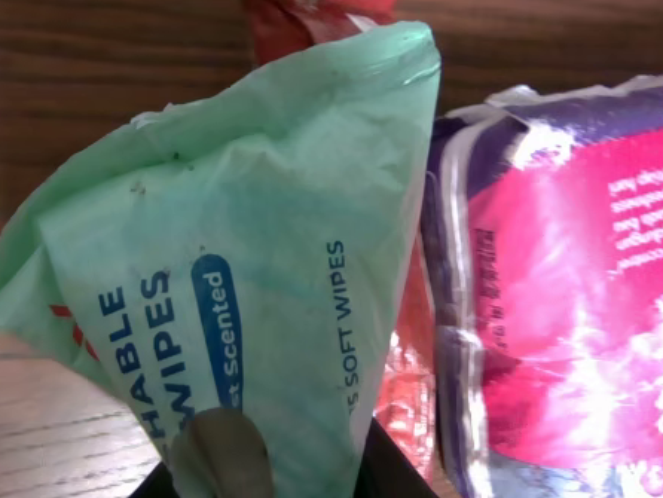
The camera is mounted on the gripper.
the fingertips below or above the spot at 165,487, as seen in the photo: Above.
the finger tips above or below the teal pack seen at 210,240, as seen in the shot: Below.
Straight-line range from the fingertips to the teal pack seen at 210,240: 5 centimeters.
